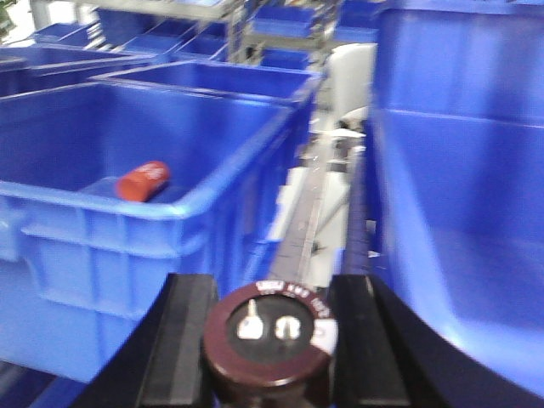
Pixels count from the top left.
> Seen from the camera, which is farther off, pixel (20, 331) or pixel (424, 129)?
(A) pixel (424, 129)
(B) pixel (20, 331)
(A)
> For pixel (163, 184) and pixel (440, 344), whose distance to the camera is larger?
(A) pixel (163, 184)
(B) pixel (440, 344)
(A)
> the camera and pixel (410, 267) more than 9cm apart?
(A) Yes
(B) No
(A)
> What's the range from the camera to pixel (333, 376)?
(A) 16.6cm
(B) 8.7cm
(B)
> What's the depth of pixel (410, 119) in this frame?
(A) 12.9cm
(B) 21.4cm
(C) 35.4cm
(D) 58.7cm
(D)
> How far is it from pixel (333, 376) over to pixel (410, 119)?
(A) 29.9cm
(B) 16.3cm
(C) 54.9cm
(D) 8.8cm
(C)
